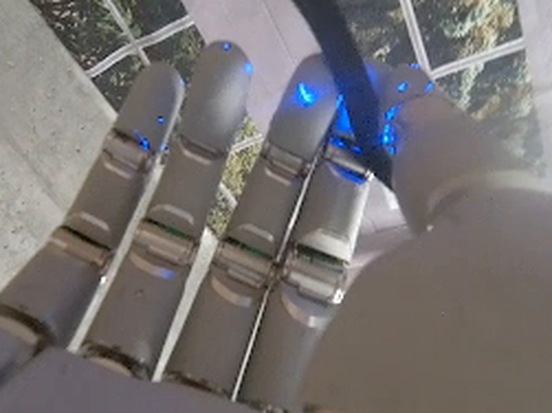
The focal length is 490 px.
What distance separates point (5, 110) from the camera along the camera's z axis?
67.6cm

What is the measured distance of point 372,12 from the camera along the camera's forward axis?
64.1cm

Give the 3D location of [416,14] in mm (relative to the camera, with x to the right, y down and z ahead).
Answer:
(170, -212, 630)

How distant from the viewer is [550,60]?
0.625 meters

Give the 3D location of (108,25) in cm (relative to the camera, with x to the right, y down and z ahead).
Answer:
(-24.4, -23.9, 74.2)

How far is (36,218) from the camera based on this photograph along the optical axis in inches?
26.82

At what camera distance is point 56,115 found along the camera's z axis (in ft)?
2.464

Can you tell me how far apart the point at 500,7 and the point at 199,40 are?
1.263 ft

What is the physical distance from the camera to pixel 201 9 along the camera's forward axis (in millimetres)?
688

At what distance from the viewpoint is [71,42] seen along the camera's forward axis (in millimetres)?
777

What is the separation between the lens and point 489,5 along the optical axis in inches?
23.89

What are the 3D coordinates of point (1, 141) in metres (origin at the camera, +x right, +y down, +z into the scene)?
(-0.366, -0.077, 0.659)

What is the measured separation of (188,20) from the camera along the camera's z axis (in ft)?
2.310

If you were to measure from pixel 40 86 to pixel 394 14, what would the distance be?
0.505 metres
